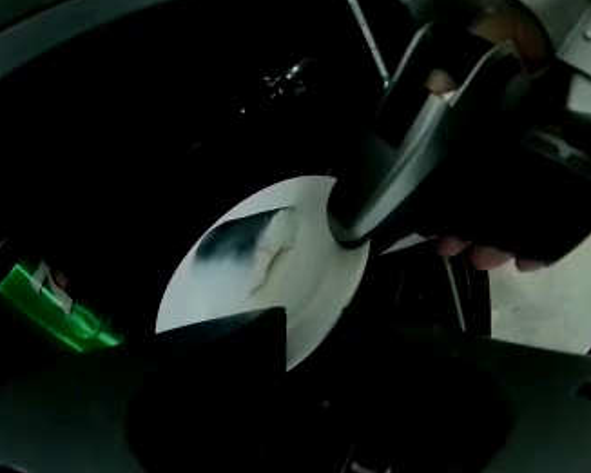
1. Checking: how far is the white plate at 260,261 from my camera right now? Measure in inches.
5.8 inches.
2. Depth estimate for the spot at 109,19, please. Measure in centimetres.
5.8 centimetres.
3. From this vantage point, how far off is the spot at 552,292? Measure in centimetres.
71.7 centimetres.
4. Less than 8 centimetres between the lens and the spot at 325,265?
No.
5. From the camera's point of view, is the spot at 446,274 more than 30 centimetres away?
Yes.
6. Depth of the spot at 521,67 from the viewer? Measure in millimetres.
69 millimetres.
